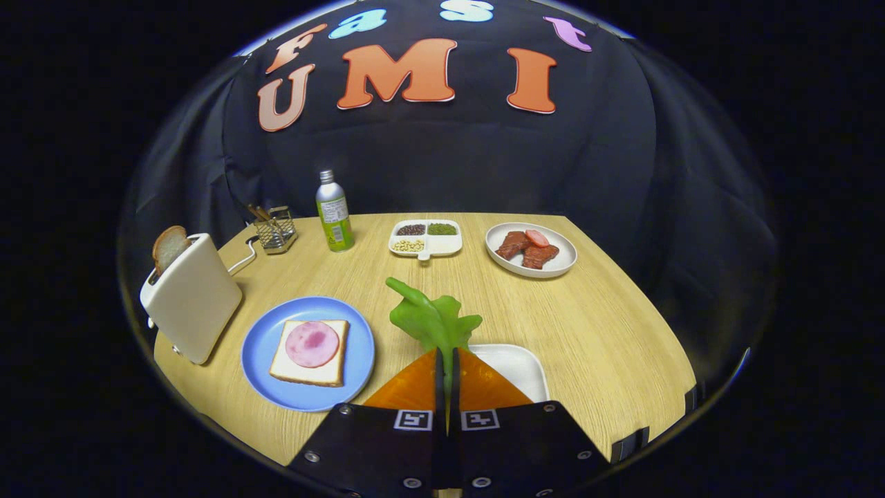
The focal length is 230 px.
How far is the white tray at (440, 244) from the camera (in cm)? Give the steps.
Real size ≈ 16.3 cm
Edge pixels: (389, 240), (462, 240)
Apparent size = 462 - 389 = 73 px
Depth = focal length × real size / apparent size = 230 × 16.3 / 73 = 51.4 cm
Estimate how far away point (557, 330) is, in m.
0.296
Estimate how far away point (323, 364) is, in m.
0.211
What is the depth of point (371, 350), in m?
0.235
